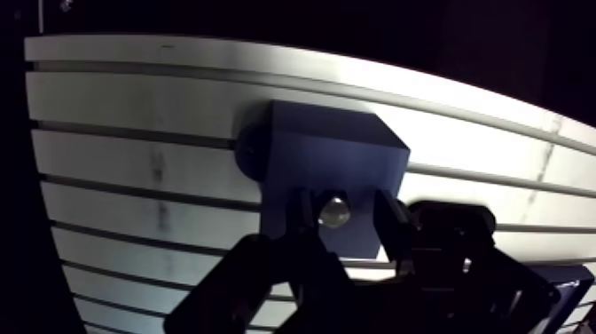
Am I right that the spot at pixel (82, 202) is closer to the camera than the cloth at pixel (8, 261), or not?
I don't see any cloth in this image.

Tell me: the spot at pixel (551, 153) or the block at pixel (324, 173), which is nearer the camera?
The block at pixel (324, 173)

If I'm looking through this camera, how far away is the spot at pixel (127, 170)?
25.0 centimeters

